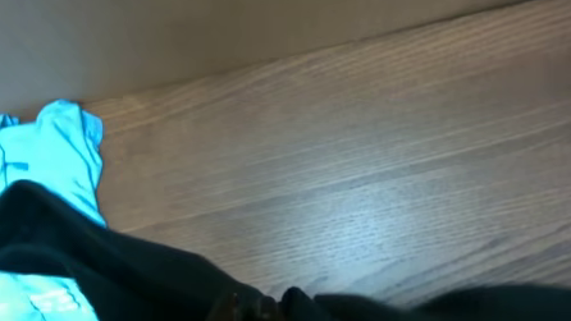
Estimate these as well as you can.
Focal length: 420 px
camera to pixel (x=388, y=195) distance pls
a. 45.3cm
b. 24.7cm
a
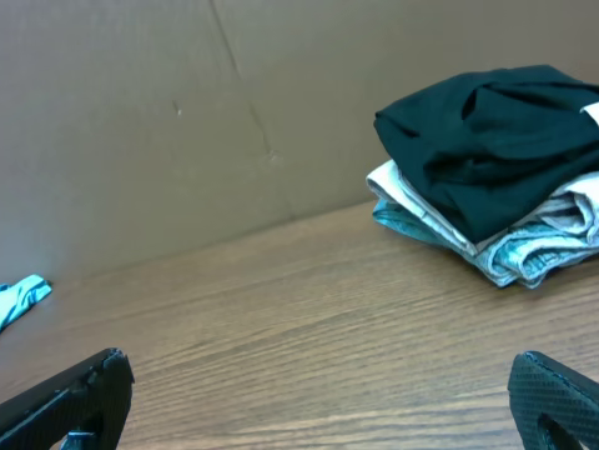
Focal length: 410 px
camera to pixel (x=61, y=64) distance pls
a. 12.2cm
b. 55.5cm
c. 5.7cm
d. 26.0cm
b
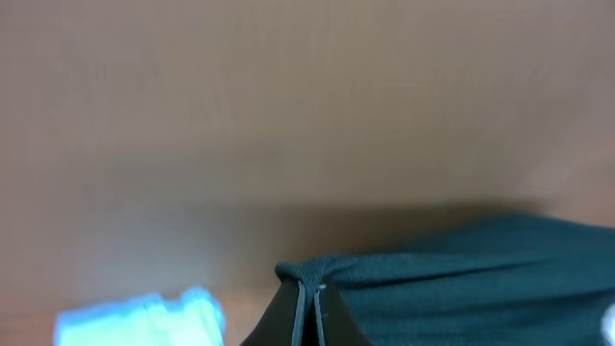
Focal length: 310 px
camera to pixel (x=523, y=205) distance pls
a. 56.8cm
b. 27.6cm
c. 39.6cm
a
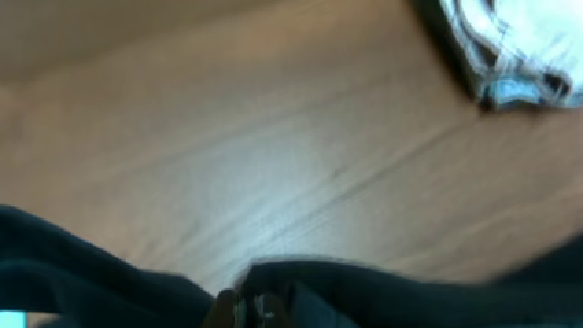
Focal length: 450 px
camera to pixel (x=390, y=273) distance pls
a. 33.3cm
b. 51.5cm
b
